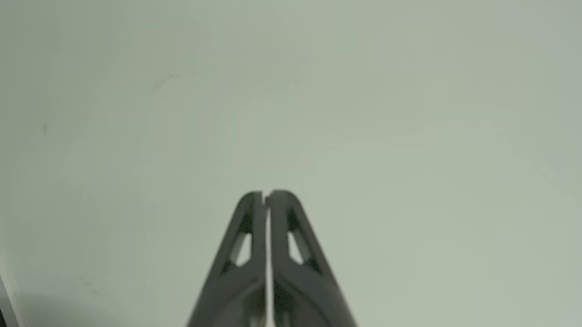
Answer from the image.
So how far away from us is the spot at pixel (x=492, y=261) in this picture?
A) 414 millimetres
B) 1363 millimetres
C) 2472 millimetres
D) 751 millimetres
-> D)
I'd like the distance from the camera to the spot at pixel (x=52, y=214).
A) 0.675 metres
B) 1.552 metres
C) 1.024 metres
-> A)
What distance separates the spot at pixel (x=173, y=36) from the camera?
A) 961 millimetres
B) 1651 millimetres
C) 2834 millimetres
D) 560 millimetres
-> D)
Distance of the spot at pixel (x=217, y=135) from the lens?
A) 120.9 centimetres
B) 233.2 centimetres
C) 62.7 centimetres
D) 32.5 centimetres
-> C)
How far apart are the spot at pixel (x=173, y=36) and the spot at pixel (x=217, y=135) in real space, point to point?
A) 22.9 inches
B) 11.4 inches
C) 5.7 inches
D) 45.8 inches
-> C)
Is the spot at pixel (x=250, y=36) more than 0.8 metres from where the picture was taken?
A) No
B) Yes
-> A)
